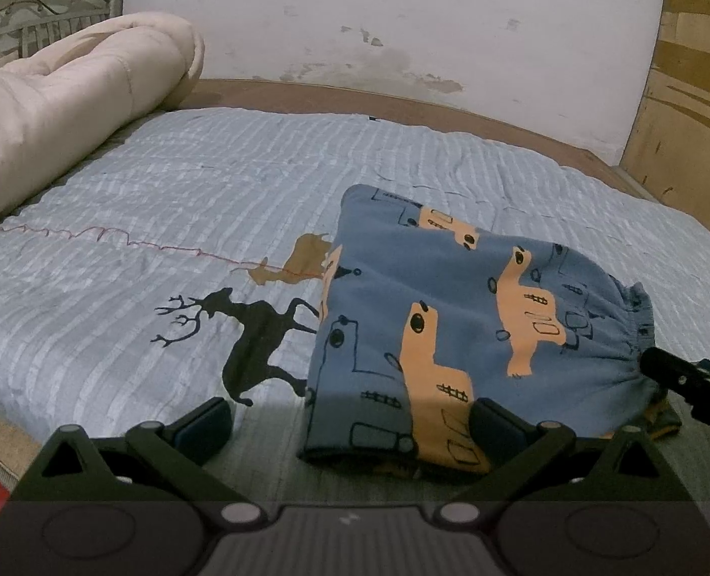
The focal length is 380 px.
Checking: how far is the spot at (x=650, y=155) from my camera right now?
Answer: 0.977 metres
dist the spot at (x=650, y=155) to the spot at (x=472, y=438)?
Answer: 1.448 metres
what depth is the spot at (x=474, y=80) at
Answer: 1.175 metres
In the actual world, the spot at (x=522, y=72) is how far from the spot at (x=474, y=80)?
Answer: 0.190 metres
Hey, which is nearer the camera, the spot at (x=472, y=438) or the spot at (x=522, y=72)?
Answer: the spot at (x=472, y=438)
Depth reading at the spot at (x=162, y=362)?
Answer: 0.145 metres
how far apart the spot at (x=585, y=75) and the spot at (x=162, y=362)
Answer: 1.564 metres
